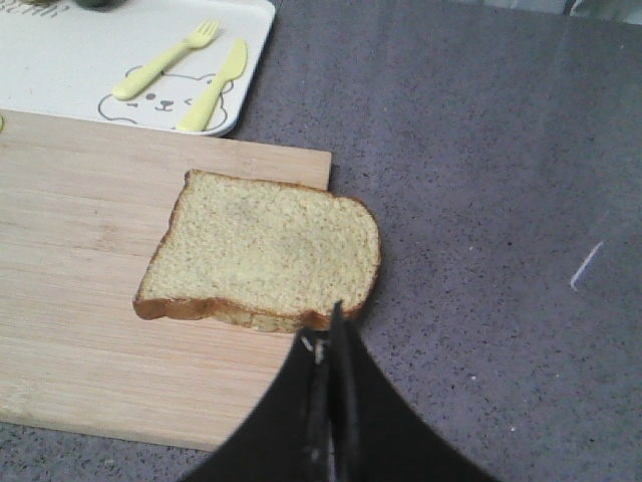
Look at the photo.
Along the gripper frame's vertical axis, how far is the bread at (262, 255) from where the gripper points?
0.056 meters down.

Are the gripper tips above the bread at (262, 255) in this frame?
Nope.

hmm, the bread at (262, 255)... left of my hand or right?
Left.

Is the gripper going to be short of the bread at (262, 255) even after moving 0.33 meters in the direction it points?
Nope.

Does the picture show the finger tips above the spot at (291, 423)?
Yep.

